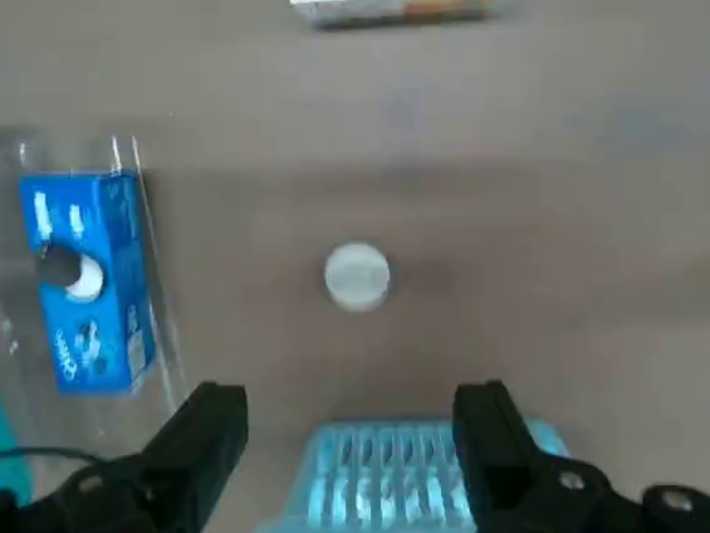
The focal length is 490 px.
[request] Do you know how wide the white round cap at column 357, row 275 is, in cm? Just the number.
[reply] 6.2
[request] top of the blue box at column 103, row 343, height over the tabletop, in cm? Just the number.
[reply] 8.5
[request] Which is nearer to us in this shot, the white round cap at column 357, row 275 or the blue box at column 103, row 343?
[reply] blue box
